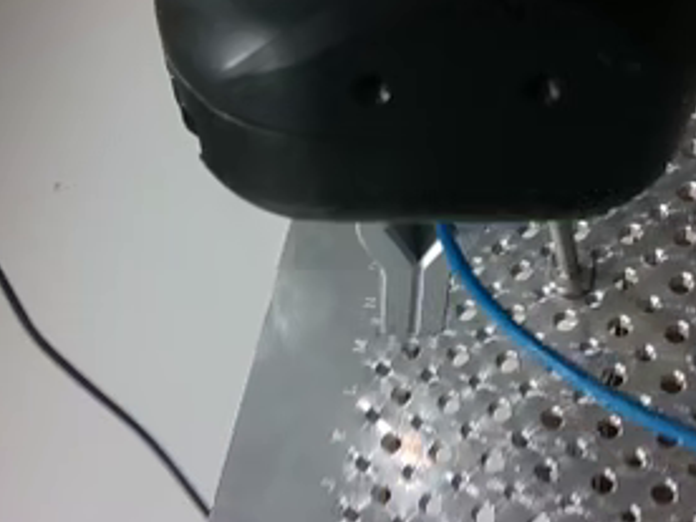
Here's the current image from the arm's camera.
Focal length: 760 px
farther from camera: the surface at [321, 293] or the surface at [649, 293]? the surface at [321, 293]
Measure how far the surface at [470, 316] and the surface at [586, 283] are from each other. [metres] 0.048 m
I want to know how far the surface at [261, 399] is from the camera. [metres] 0.333 m
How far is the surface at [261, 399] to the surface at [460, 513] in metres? 0.098 m
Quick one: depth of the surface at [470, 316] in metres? 0.320 m
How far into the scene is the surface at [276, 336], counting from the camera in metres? 0.343 m
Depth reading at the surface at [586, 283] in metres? 0.301 m
